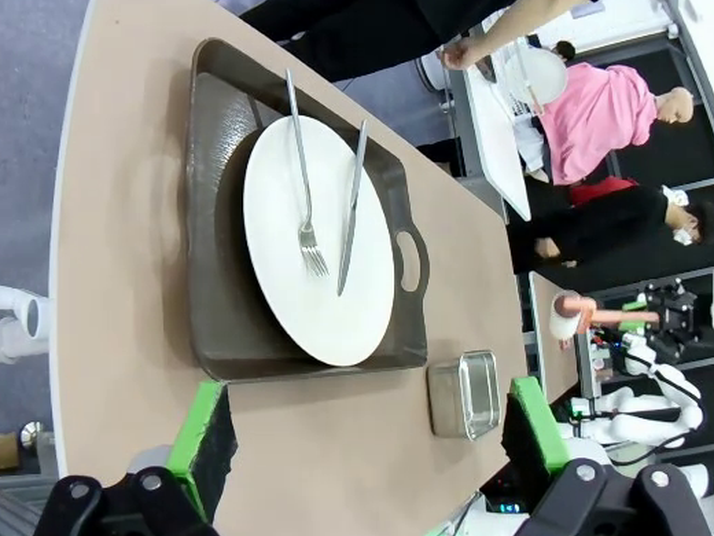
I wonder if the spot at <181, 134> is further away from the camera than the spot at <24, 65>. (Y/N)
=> N
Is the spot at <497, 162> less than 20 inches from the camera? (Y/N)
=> N
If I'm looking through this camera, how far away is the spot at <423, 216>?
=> 31.3 inches
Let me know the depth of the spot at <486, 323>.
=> 38.6 inches
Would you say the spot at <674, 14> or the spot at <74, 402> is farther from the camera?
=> The spot at <674, 14>
